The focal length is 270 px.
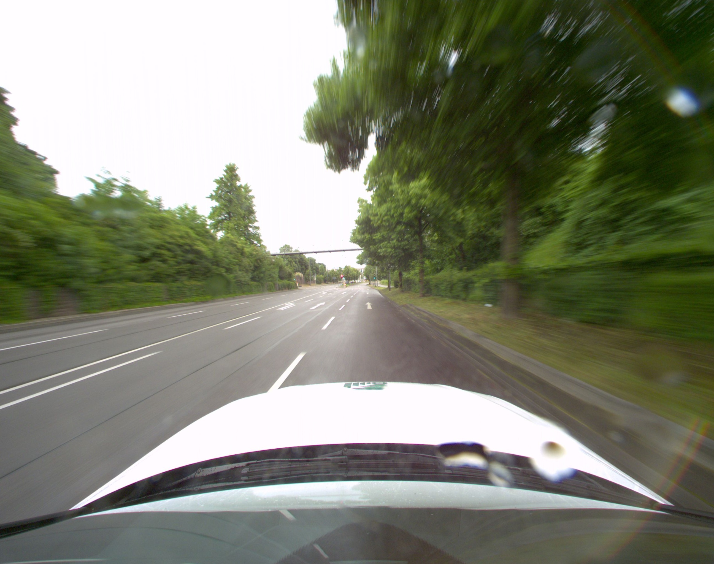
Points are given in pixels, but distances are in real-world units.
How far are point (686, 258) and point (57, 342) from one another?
16153 mm

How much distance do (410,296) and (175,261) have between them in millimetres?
16611

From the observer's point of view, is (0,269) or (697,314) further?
(0,269)

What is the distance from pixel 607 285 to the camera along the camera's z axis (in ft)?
16.0

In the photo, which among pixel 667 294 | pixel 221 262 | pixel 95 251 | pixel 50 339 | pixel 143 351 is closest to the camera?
pixel 667 294

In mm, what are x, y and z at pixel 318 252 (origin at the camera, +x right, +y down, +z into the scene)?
(-7376, -4785, 45588)

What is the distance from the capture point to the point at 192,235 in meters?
21.4

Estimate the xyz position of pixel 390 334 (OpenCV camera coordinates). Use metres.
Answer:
(0.83, 1.56, 7.81)

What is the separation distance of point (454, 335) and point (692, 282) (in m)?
3.99

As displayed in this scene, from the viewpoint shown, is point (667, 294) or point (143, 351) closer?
point (667, 294)

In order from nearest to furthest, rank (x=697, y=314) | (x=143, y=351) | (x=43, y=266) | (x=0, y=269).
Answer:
(x=697, y=314) < (x=143, y=351) < (x=0, y=269) < (x=43, y=266)

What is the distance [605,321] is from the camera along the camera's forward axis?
4.85 meters

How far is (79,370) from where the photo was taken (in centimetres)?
485

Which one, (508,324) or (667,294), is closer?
(667,294)

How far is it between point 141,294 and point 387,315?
1414cm

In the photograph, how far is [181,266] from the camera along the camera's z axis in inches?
775

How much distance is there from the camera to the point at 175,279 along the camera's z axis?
63.0 ft

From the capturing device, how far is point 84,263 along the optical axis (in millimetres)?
11795

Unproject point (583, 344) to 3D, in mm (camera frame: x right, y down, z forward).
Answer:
(3571, 1013, 4309)

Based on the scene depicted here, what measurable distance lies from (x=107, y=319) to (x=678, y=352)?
17814 mm

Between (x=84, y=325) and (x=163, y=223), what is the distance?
38.4 ft

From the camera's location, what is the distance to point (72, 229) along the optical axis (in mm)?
13709

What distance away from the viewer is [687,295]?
11.8ft
